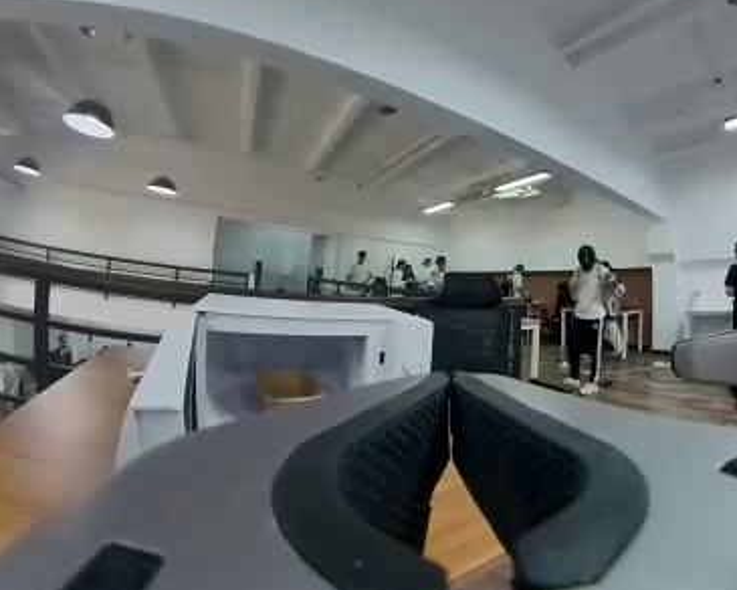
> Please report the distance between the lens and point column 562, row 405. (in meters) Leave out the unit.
0.076
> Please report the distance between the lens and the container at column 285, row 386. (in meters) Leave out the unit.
0.690
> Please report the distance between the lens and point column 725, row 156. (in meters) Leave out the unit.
2.004
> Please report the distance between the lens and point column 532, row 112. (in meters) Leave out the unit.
1.844
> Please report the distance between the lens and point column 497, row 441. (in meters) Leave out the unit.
0.084
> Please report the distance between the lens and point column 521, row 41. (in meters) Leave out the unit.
1.776
